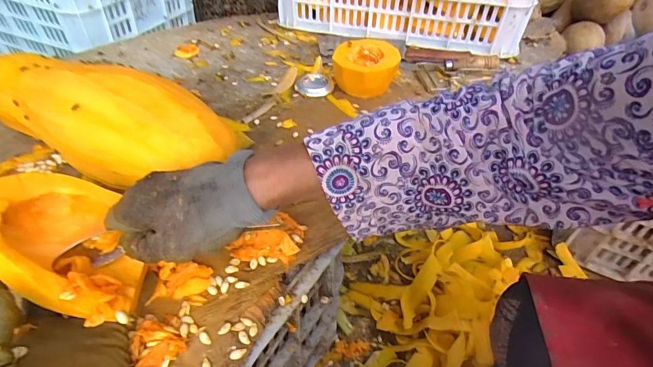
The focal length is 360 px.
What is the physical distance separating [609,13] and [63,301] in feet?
4.407

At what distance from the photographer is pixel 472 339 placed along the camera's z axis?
54.4cm

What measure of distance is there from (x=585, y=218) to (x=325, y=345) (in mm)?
392

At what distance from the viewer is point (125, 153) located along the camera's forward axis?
306 millimetres

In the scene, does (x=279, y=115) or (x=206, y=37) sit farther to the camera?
(x=206, y=37)

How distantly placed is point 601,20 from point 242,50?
1.037 m

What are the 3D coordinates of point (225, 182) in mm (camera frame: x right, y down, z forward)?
(-68, -1, 240)

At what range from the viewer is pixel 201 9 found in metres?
1.211

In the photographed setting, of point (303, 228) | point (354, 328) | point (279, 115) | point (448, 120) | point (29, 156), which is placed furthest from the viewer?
point (354, 328)

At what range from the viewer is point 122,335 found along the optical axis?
0.265 m

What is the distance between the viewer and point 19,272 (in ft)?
0.703

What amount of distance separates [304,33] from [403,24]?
7.76 inches

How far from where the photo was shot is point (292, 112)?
538 mm

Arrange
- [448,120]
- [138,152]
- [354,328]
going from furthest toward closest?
[354,328]
[138,152]
[448,120]

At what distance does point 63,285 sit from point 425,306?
1.752 ft

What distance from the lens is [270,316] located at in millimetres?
317

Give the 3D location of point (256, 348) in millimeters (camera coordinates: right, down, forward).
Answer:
(-58, 136, 296)

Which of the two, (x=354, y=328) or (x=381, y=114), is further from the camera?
(x=354, y=328)

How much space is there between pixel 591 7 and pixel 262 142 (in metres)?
1.107

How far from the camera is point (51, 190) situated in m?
0.258

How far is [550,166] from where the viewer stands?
23.3 cm

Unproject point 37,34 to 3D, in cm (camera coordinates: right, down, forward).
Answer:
(-52.7, -27.1, 64.2)
